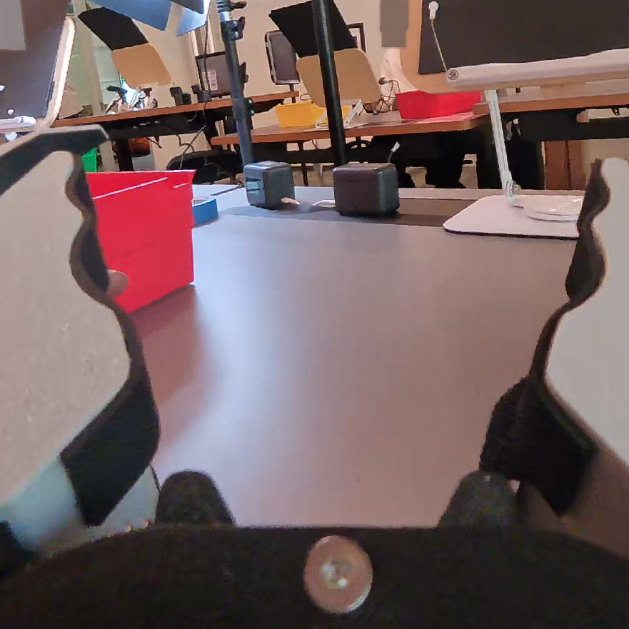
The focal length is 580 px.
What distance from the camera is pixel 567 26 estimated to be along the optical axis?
0.49 m

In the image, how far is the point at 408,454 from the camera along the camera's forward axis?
0.28 m

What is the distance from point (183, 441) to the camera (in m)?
0.31

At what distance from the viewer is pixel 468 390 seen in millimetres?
316

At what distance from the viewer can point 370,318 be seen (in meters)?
0.42

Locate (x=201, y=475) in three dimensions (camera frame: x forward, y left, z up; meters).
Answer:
(0.067, 0.012, -0.016)

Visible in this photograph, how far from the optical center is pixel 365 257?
1.803 feet

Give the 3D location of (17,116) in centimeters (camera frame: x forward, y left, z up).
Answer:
(113.7, 60.9, 41.2)

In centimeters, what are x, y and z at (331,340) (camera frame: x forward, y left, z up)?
(39.4, -1.2, -1.2)

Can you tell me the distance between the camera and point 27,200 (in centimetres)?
10.2

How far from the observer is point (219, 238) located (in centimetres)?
69.0

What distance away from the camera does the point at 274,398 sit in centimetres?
33.9

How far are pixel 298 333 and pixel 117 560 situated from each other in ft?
1.16
